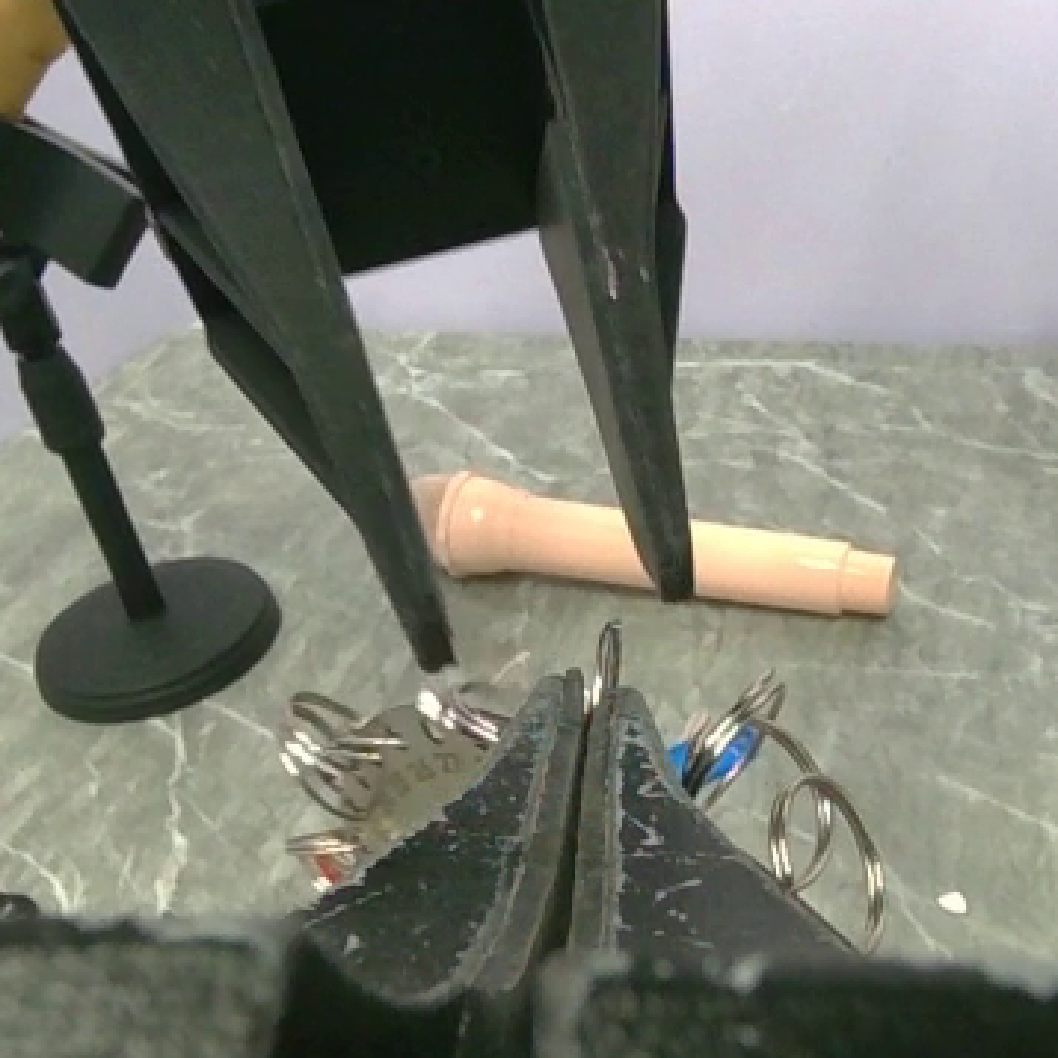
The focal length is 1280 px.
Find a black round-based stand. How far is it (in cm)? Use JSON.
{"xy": [122, 668], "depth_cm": 56.2}
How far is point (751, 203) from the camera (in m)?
0.796
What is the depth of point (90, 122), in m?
0.839
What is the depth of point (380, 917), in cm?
8.1
